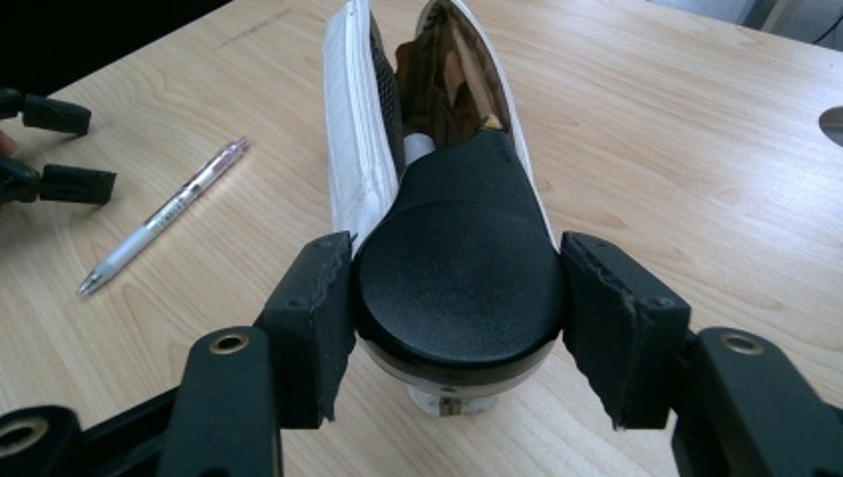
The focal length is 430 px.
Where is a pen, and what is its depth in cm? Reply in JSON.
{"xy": [215, 167], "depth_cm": 30.6}
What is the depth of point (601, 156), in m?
0.288
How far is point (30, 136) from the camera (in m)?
0.364
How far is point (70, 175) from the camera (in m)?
0.279
